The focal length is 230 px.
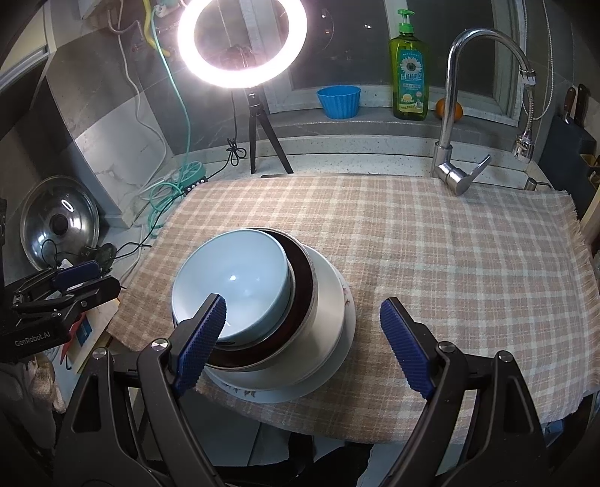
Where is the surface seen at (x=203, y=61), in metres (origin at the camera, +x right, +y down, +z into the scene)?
(-0.201, -0.360, 0.339)

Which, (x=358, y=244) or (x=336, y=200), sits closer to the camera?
(x=358, y=244)

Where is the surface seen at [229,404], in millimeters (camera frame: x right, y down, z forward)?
(-86, 199, 214)

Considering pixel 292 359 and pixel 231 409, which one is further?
pixel 231 409

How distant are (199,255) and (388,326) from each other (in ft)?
0.592

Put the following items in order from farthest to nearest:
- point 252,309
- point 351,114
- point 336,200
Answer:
1. point 351,114
2. point 336,200
3. point 252,309

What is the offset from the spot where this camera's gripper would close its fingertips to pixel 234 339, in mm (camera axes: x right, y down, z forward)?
(-48, 35, 16)

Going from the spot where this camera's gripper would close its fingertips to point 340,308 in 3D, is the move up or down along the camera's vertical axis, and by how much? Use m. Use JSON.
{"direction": "down", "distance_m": 0.032}

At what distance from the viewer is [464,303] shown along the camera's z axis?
0.236 m

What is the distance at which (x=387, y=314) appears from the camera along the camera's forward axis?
0.347 ft

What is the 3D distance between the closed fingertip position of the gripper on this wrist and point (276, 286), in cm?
4.3

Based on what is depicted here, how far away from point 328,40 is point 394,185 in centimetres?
44.3

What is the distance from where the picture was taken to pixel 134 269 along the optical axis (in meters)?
0.432

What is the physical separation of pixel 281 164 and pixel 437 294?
473mm

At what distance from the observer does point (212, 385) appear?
23.1 cm

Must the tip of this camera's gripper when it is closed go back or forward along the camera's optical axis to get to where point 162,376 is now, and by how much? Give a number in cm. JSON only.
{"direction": "back", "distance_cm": 7.6}

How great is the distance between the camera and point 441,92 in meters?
0.456

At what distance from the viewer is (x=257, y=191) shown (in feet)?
1.524

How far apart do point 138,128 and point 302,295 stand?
73.8 centimetres

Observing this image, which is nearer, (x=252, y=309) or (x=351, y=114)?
(x=252, y=309)

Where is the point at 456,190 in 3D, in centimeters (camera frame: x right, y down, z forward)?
(27.6, -8.4, 33.8)

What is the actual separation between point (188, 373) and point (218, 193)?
1.547ft

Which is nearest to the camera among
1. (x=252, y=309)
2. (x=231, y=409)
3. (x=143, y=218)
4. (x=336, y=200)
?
(x=252, y=309)

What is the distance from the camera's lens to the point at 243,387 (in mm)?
178

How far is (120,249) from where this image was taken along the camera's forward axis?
1.628 ft

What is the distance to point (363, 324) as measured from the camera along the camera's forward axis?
0.829 ft

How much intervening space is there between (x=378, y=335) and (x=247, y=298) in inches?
6.28
